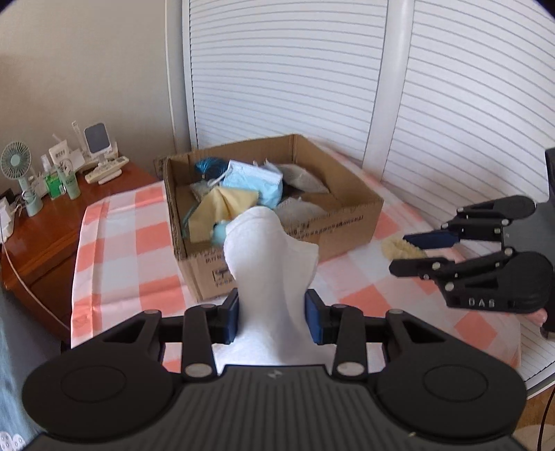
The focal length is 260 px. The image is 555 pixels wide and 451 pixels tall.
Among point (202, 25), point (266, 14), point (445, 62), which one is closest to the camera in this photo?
point (445, 62)

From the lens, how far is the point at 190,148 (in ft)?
3.448

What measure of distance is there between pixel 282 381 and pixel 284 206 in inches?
12.50

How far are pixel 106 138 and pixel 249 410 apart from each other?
746 mm

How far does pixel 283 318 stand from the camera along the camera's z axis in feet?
0.428

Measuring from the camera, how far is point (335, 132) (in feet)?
1.919

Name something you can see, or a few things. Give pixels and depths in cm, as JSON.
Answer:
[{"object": "open brown cardboard box", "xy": [347, 222], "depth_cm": 29.8}, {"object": "orange-and-white checked cloth", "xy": [114, 243], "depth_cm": 34.5}, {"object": "wooden nightstand", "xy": [52, 236], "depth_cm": 42.4}]

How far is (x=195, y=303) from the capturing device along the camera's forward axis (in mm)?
282

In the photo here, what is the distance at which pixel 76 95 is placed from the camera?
0.575 metres

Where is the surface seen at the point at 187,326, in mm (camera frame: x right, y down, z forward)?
(-30, 33, 83)

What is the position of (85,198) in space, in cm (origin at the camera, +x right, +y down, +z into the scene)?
(-48.3, -8.8, 52.8)

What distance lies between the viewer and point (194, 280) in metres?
0.251

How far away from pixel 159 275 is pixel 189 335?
10.33 inches

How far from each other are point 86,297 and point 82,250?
10.7cm

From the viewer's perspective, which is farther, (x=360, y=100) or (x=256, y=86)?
(x=256, y=86)

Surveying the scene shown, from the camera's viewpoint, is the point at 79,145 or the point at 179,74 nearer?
the point at 79,145

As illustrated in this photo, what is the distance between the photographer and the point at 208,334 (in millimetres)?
79

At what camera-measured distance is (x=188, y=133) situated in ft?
3.301
